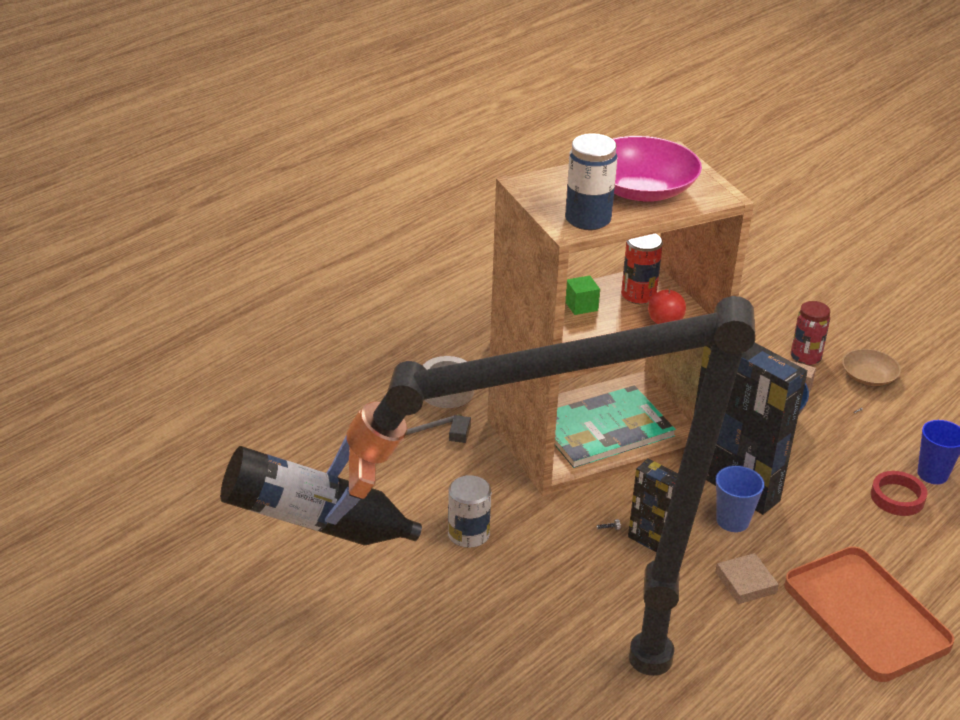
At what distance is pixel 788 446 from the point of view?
2.431 metres

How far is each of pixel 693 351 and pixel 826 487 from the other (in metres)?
0.352

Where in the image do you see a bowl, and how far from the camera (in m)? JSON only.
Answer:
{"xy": [653, 168], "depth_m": 2.399}

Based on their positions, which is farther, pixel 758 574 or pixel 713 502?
pixel 713 502

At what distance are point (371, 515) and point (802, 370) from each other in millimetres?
790

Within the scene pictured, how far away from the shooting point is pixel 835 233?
329.5 cm

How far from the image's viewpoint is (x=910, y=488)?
255.5 centimetres

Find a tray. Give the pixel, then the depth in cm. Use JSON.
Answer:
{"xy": [869, 613], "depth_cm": 229.8}

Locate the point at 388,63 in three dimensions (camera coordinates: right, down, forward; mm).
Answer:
(-267, -865, 4008)

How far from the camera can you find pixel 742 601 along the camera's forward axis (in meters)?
2.310

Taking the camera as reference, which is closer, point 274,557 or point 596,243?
point 596,243

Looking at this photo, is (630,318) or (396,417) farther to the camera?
(630,318)

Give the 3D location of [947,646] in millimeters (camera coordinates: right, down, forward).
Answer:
(756, 463, 2221)

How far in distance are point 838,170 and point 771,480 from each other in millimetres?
1373

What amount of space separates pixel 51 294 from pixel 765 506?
1598mm

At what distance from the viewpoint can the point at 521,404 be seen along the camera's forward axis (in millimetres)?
2508

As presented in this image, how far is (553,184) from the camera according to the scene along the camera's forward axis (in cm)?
236.2

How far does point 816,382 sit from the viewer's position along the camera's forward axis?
2.816m

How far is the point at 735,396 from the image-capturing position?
7.925ft
